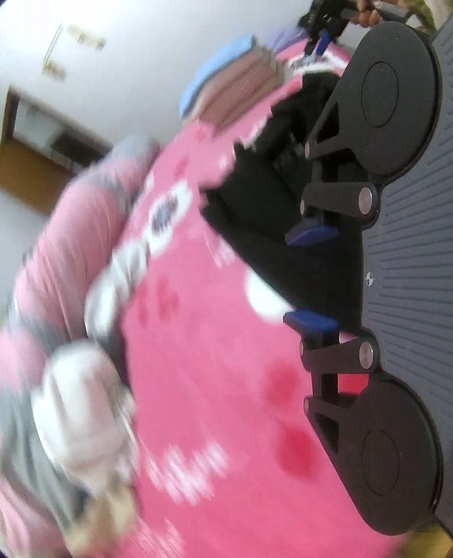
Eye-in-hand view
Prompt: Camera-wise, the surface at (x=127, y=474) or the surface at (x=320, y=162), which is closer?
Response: It looks like the surface at (x=320, y=162) is nearer.

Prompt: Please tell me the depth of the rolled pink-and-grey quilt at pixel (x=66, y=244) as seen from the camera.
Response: Looks like 687mm.

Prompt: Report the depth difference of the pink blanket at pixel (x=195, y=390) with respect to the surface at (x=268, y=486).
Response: I'd say 136mm.

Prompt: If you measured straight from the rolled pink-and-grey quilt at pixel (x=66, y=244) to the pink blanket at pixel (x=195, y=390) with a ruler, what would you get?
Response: It comes to 640mm.

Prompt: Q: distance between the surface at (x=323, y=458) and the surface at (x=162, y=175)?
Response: Close to 969mm.

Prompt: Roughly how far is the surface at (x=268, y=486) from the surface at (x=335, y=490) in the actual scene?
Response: approx 67mm

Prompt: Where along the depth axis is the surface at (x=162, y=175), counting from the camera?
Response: Depth: 907mm.

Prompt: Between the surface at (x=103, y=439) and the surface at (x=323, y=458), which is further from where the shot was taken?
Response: I think the surface at (x=103, y=439).

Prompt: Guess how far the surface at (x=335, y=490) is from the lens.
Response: I'd estimate 142mm.

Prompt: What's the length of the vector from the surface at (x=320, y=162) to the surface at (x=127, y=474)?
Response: 475mm

